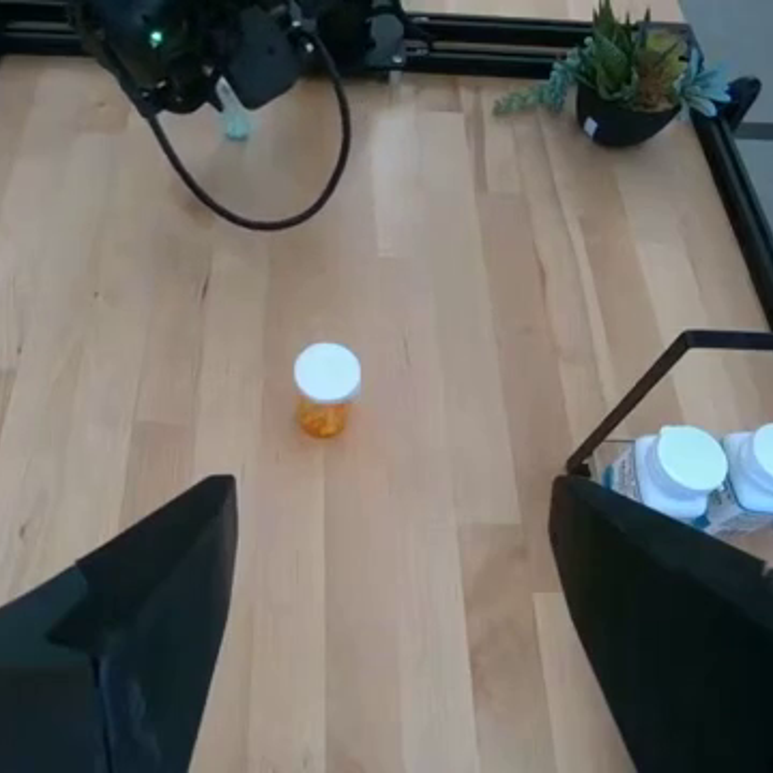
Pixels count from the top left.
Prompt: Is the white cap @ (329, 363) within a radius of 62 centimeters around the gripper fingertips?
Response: Yes

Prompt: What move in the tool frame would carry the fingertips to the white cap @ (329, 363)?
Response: Left 0.7 centimeters, down 10.0 centimeters, forward 35.3 centimeters

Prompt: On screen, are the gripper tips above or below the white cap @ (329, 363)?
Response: Below

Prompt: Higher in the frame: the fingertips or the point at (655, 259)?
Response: The point at (655, 259)

